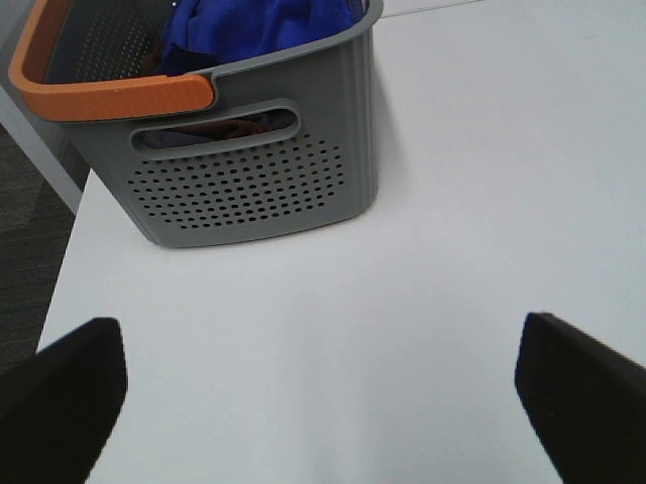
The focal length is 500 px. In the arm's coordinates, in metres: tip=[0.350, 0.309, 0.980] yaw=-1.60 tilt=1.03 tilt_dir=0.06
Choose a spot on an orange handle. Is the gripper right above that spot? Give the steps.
Orange handle: pixel (112, 96)
Spot straight below the gripper: below the image
Offset right in the image: about -0.140 m
Offset up in the image: about 0.206 m
Image right, in the arm's axes = (cos(yaw), sin(yaw)) = (cos(-1.60), sin(-1.60)) = (-0.029, -1.000)
Image up, in the arm's axes = (-sin(yaw), cos(yaw)) = (1.000, -0.029)
Move = offset right * image right + offset up * image up = -0.140 * (-0.029, -1.000) + 0.206 * (1.000, -0.029) = (0.210, 0.134) m
Goal = tip + move = (0.350, 0.309) + (0.210, 0.134) = (0.560, 0.443) m
Distance to move = sqrt(0.210^2 + 0.134^2) = 0.249 m
Lined up (within 0.02 m)? 0.249 >= 0.02, so no
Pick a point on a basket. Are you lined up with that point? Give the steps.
Basket: pixel (243, 186)
Spot straight below the gripper: below the image
Offset right in the image: about -0.083 m
Offset up in the image: about 0.220 m
Image right, in the arm's axes = (cos(yaw), sin(yaw)) = (cos(-1.60), sin(-1.60)) = (-0.029, -1.000)
Image up, in the arm's axes = (-sin(yaw), cos(yaw)) = (1.000, -0.029)
Move = offset right * image right + offset up * image up = -0.083 * (-0.029, -1.000) + 0.220 * (1.000, -0.029) = (0.222, 0.077) m
Goal = tip + move = (0.350, 0.309) + (0.222, 0.077) = (0.572, 0.386) m
Distance to move = sqrt(0.222^2 + 0.077^2) = 0.235 m
Lined up (within 0.02 m)? 0.235 >= 0.02, so no
